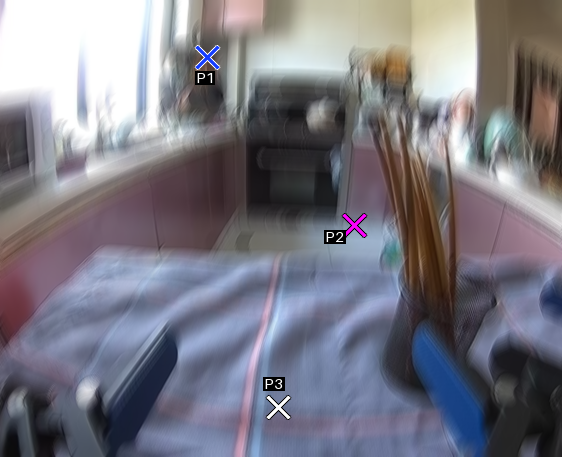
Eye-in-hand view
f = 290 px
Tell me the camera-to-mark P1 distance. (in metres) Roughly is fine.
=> The depth is 2.4 meters.
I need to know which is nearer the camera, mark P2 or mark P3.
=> Closer: mark P3
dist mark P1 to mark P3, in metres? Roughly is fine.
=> roughly 2.9 meters
